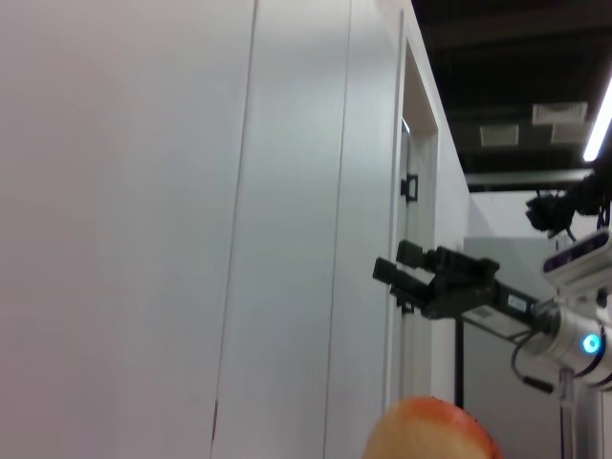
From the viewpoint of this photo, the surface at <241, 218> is 681 mm away.
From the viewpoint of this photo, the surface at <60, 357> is 453 mm away.
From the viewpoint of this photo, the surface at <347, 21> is 1015 mm away.
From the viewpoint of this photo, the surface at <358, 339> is 1097 mm away.
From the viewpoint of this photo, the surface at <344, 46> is 1001 mm away.
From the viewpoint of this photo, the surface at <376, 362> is 1209 mm away.
